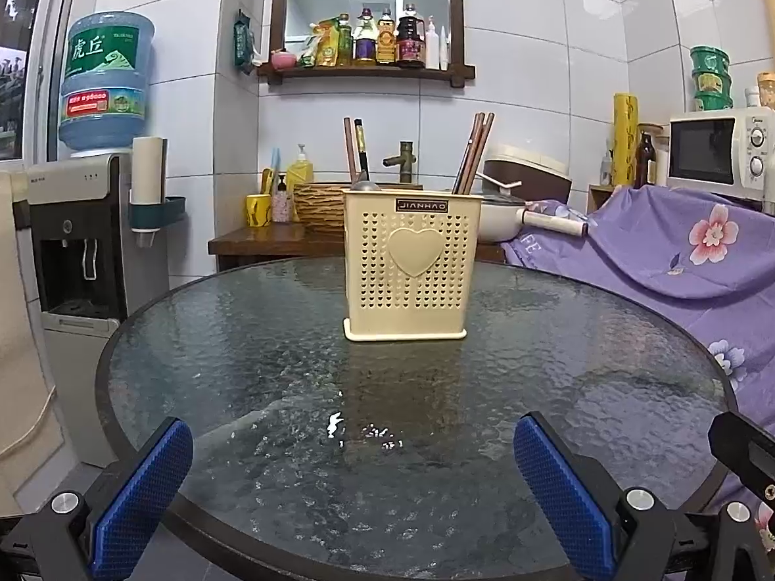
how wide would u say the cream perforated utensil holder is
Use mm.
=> 132mm
